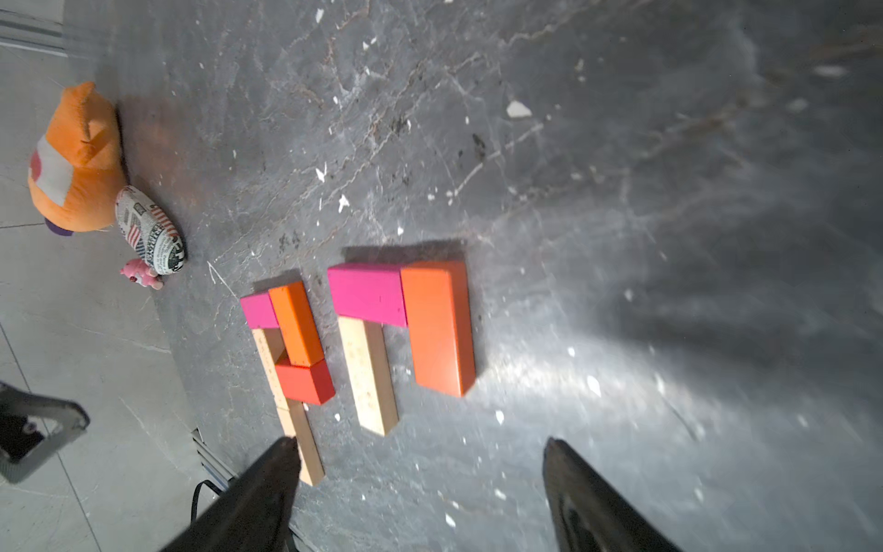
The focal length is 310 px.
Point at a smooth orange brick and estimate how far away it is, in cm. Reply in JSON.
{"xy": [433, 282], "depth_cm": 14.4}
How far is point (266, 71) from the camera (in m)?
0.20
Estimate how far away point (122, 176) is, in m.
0.46
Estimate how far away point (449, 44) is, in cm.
12.9
